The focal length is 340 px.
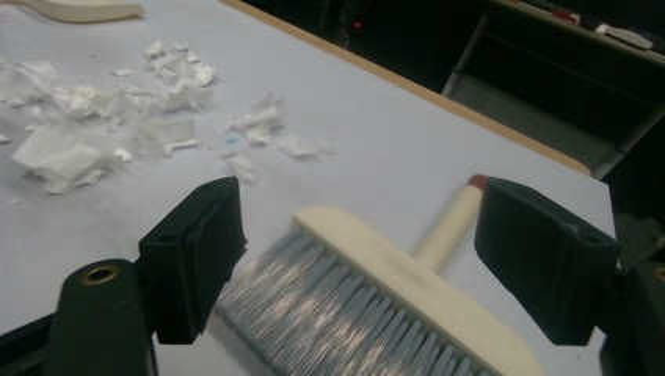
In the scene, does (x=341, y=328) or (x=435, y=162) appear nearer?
(x=341, y=328)

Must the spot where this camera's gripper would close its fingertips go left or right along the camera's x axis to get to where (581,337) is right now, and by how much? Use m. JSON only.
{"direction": "right", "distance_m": 0.043}

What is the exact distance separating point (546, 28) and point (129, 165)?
1.158 m

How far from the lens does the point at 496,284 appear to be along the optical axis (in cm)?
24.1

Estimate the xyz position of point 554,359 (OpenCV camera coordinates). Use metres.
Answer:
(0.136, 0.105, 0.207)

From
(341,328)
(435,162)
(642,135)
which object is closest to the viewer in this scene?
(341,328)

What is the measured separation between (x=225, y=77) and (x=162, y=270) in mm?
342

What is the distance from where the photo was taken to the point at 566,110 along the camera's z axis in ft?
4.714

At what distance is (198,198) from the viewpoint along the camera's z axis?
83mm

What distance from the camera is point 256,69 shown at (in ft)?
1.321

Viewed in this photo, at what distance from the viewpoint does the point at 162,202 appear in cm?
22.0

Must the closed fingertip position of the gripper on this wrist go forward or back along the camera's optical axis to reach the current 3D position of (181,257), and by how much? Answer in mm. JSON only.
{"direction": "back", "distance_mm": 47}

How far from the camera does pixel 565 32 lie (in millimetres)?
977

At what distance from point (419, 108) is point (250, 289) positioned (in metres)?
0.331

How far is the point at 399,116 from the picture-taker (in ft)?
1.320

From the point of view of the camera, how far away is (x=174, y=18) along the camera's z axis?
1.506ft

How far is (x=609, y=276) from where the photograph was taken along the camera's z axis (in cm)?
6.7

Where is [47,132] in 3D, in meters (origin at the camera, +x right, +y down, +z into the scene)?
(-0.173, -0.034, 0.206)

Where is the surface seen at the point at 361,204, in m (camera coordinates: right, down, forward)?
(0.023, 0.013, 0.268)

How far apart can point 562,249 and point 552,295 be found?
10 mm

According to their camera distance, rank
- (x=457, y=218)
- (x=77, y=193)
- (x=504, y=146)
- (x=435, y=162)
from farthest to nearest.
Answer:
(x=504, y=146) → (x=435, y=162) → (x=457, y=218) → (x=77, y=193)

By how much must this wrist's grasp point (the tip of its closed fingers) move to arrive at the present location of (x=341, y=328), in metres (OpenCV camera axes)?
(-0.004, 0.070, 0.073)

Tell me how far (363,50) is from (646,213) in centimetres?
162.8

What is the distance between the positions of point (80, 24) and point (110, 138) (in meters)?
0.225

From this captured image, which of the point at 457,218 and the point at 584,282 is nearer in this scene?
the point at 584,282

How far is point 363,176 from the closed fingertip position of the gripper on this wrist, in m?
0.186

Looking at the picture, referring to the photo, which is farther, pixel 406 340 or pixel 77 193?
pixel 77 193
